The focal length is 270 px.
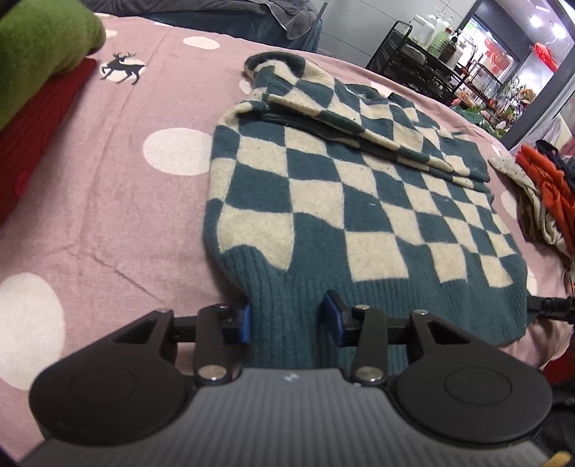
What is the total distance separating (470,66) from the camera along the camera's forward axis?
2.634 metres

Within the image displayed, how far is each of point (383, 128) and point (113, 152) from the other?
324 millimetres

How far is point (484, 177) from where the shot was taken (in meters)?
0.361

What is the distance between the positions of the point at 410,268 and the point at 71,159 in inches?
11.32

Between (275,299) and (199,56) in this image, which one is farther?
(199,56)

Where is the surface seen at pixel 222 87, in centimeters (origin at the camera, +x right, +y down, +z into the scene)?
(-8.0, -17.9, 28.6)

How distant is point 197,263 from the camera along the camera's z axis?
15.4 cm

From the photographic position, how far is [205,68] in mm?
301

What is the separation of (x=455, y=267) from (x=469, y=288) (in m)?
0.028

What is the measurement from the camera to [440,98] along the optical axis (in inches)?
38.14

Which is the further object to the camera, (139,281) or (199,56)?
(199,56)

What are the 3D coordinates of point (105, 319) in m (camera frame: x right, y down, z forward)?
(-0.097, 0.046, 0.112)

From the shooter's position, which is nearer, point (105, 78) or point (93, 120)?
point (93, 120)

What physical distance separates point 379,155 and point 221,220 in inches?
9.01

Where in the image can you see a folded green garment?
(39, 47)

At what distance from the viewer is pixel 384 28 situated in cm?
107.7

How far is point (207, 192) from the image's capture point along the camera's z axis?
187 millimetres

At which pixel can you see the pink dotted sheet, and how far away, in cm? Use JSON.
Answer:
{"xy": [107, 200], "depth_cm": 15.0}

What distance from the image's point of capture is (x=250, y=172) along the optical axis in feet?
0.665
